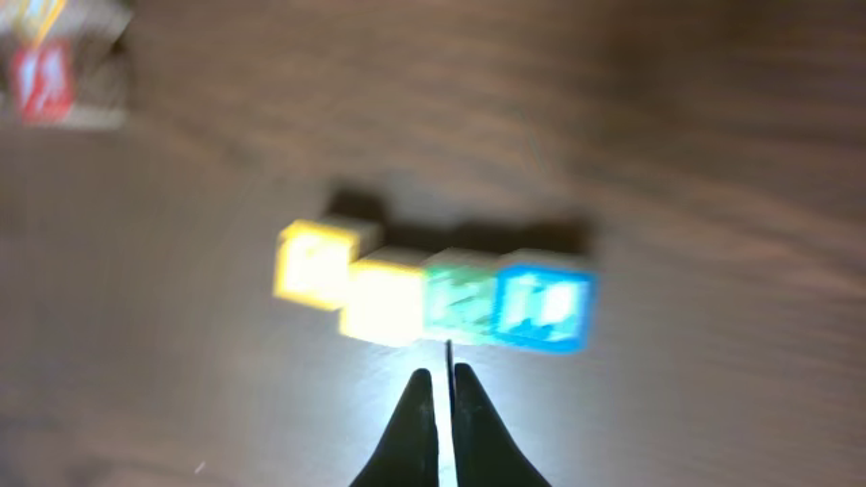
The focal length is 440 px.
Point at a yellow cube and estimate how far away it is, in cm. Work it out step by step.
Location: (383, 311)
Edge pixels: (348, 290), (421, 304)
Size in the image = √((421 − 348)² + (304 − 290)²) = 74 px
True size ≈ 3.0 cm
Distance from the camera = focal length × true size ÷ size in the image = 440 × 3.0 ÷ 74 = 17.8 cm
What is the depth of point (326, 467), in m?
0.227
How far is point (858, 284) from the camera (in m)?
0.160
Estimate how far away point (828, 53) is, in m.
0.153
